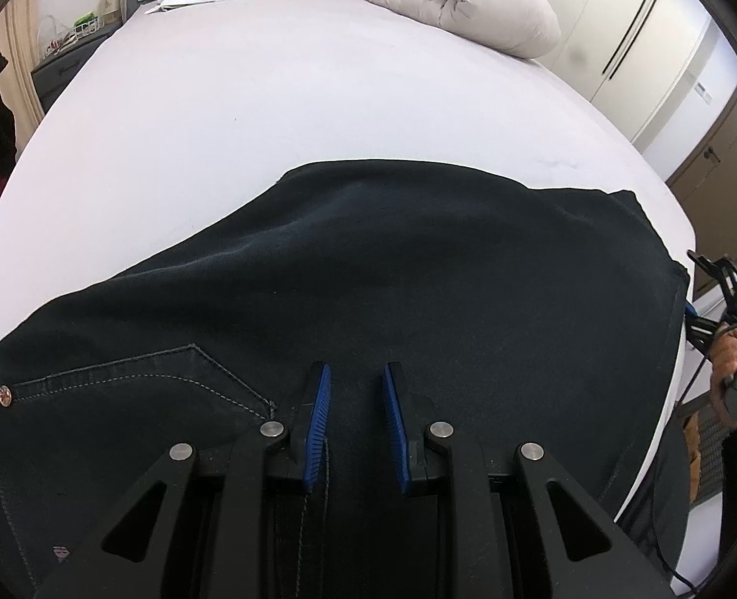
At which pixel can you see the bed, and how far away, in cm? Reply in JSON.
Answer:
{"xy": [277, 141], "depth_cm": 24.2}

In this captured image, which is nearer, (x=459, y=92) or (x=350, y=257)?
(x=350, y=257)

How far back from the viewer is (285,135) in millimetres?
248

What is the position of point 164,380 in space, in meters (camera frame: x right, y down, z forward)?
(-0.087, 0.036, 0.105)

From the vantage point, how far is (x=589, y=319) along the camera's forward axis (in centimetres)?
16.9

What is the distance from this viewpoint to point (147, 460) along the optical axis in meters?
0.086

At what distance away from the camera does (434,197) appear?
17.9 cm

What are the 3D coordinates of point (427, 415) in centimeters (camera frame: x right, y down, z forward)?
(1.9, 3.6, 8.9)

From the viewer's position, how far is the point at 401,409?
0.090 meters

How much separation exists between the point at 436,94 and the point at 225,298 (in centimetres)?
42.5

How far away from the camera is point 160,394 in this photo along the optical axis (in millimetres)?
102

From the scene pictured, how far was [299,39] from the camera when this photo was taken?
40.0cm

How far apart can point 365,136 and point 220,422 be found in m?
0.277

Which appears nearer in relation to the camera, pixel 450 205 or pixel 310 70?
pixel 450 205

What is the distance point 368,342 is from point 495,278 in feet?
0.285

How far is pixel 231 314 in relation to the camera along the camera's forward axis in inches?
4.91

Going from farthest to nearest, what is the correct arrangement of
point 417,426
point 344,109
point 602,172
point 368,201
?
1. point 602,172
2. point 344,109
3. point 368,201
4. point 417,426

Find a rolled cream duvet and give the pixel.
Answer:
[468, 9]

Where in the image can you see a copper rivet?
[5, 396]

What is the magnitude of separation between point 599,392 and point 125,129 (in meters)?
0.498
